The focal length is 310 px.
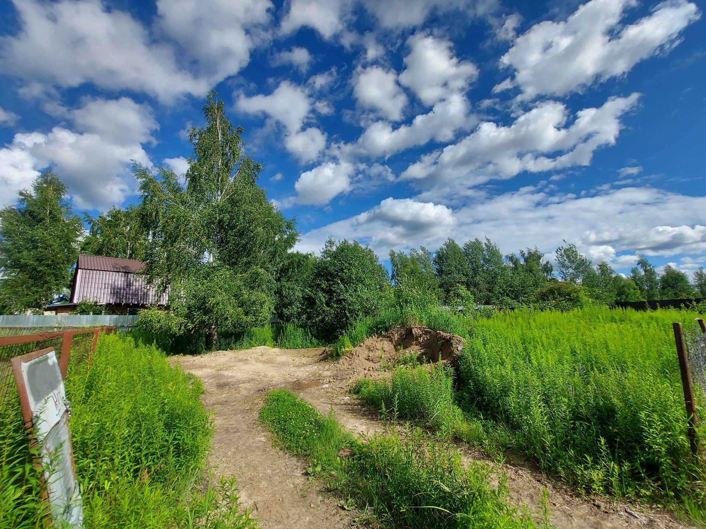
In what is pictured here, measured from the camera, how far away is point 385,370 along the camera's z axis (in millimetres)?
7754

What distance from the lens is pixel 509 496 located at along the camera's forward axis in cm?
248

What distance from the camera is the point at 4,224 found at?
25.3 m

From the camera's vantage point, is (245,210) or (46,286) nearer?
(245,210)

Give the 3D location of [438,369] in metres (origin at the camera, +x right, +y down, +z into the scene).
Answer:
(1.61, 1.97, 5.80)

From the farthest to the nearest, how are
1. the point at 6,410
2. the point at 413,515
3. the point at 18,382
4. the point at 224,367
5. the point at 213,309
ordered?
the point at 213,309, the point at 224,367, the point at 413,515, the point at 6,410, the point at 18,382

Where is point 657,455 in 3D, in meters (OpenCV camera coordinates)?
(2.95, 1.85, 3.00)

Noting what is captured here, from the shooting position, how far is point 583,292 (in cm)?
1670

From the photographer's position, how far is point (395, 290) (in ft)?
52.6

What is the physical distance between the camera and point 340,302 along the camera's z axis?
49.4 ft

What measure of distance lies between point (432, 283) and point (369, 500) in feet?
86.9

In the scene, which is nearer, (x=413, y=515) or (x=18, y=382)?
(x=18, y=382)

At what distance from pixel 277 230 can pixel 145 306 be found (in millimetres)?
12171

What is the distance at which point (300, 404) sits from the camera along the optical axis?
223 inches

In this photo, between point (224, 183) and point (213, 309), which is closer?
point (213, 309)

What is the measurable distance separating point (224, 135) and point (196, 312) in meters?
10.6

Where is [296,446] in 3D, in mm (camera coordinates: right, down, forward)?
(-753, 2446, 4156)

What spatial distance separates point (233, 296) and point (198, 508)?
12.6 meters

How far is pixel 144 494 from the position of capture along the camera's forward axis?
1.93m

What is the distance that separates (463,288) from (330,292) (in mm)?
6222

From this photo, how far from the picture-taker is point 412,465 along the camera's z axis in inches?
118

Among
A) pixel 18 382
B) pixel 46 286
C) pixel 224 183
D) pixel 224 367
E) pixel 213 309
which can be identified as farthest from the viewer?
pixel 46 286

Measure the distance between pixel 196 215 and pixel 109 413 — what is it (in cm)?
1332
